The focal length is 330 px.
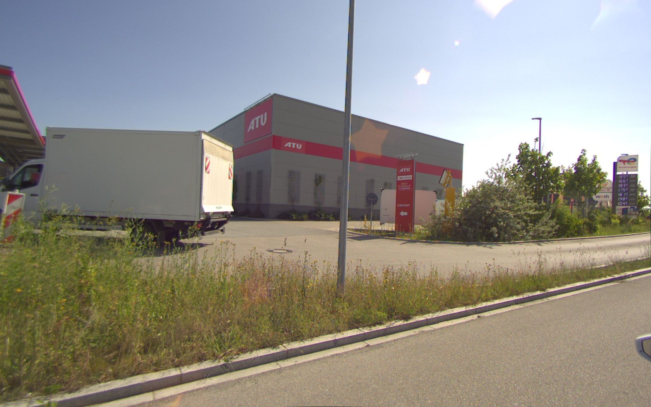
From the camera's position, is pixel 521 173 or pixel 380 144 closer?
pixel 521 173

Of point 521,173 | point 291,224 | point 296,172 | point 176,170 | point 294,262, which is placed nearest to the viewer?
point 294,262

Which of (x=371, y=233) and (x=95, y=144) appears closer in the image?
(x=95, y=144)

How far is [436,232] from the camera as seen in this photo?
49.4 feet

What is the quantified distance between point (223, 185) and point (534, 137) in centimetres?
1779

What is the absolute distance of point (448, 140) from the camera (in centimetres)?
3860

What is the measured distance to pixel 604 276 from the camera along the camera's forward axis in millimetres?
7491

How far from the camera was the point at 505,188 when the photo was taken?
54.3ft

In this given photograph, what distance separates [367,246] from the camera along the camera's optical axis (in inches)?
452

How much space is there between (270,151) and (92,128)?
650 inches

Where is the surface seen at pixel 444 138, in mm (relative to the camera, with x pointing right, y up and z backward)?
(13236, 7352, -38107)

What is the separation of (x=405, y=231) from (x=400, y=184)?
229 cm

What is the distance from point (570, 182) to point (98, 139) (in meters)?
27.0

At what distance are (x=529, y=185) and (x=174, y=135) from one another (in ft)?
61.3

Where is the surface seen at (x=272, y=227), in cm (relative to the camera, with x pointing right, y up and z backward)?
(-278, -105, -1682)

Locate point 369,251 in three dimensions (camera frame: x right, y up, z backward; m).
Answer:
(1.30, -1.36, -10.39)

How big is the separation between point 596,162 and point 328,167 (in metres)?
19.8

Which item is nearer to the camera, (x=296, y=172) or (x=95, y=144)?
(x=95, y=144)

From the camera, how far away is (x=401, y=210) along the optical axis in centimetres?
1659

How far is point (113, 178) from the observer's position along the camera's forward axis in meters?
9.10

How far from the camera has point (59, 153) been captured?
9.18 meters

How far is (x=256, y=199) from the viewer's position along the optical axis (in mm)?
26987

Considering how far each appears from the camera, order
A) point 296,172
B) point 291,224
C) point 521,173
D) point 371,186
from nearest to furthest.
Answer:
point 521,173
point 291,224
point 296,172
point 371,186
